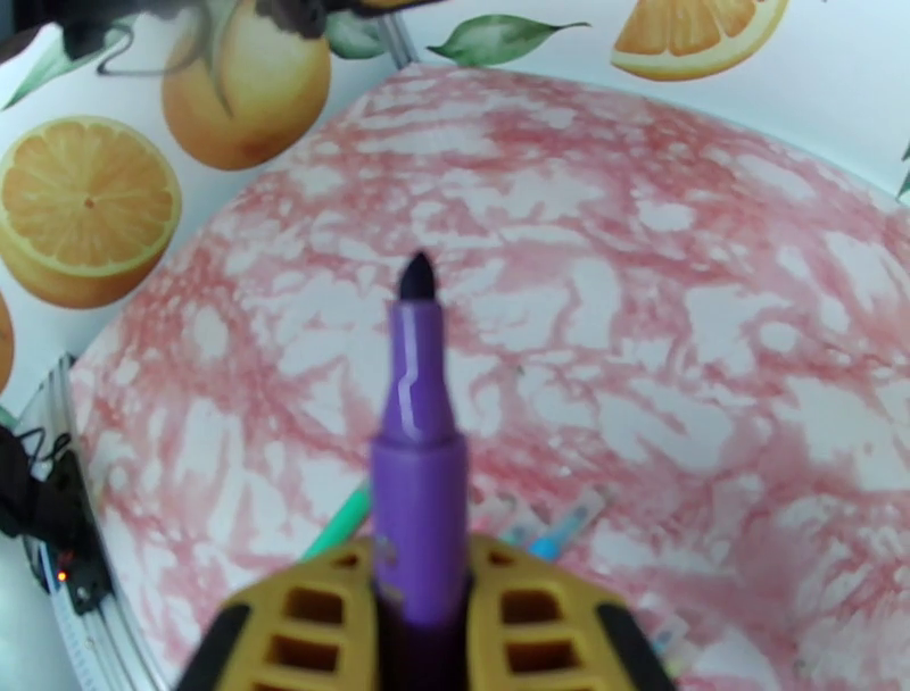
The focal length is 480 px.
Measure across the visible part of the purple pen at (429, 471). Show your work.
True size ≈ 1.4 cm
Edge pixels: (371, 471), (468, 471)
Size in pixels = 468 - 371 = 97 px
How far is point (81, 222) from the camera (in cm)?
50.5
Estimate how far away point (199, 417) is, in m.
0.370
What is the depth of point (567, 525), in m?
0.224
